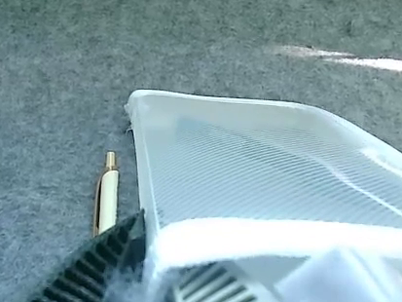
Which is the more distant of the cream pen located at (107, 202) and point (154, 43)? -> point (154, 43)
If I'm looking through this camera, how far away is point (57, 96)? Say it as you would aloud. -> twenty-nine centimetres
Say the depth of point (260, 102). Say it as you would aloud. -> thirty centimetres
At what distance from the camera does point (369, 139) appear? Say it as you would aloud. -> thirty centimetres
